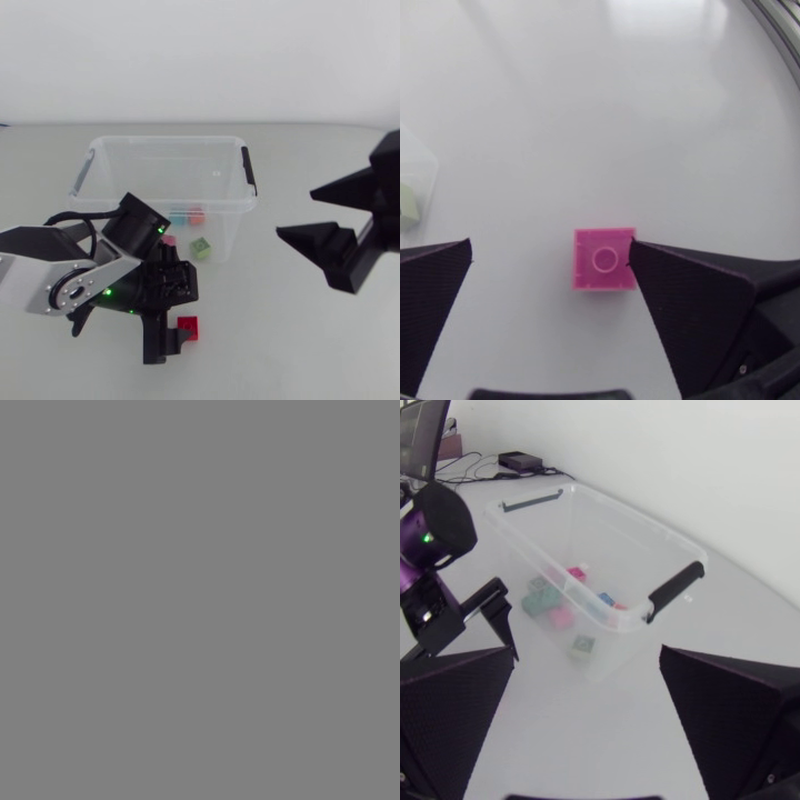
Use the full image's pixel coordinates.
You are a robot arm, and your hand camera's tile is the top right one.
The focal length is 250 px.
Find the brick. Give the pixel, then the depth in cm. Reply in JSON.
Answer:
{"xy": [604, 258], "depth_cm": 12.7}

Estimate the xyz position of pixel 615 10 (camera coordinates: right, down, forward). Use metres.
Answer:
(0.026, -0.191, 0.206)

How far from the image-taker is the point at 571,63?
0.187 m

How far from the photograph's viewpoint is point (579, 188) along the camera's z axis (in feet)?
0.516

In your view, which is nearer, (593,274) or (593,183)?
(593,274)

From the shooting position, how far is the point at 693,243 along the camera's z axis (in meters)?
0.143

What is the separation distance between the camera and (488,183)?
163 mm

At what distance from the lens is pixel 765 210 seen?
0.143 metres

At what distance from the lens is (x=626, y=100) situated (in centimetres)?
17.2

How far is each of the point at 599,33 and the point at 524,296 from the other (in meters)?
0.223

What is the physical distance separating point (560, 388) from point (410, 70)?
36.7 centimetres

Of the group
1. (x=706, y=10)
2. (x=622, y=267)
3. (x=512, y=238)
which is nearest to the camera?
(x=622, y=267)

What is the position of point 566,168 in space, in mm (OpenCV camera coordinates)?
(-22, -21, 161)

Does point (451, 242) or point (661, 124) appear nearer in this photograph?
point (451, 242)

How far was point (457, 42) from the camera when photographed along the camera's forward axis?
220 millimetres

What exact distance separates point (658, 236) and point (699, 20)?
21.6cm

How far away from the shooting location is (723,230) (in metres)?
0.143

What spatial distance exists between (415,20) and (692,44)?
17.99 inches
